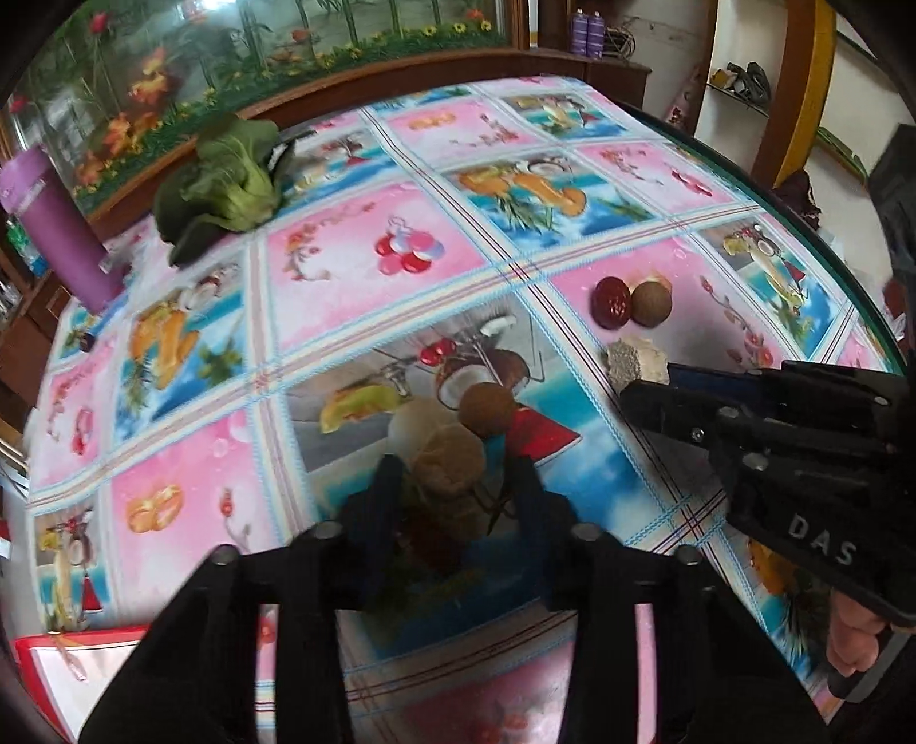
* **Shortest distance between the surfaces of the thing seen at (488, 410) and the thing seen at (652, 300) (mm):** 80
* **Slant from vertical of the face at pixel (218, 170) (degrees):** 27
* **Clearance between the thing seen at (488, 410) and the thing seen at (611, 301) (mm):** 64
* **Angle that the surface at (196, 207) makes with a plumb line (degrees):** 38
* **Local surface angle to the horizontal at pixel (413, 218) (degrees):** 0
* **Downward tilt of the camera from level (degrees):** 59
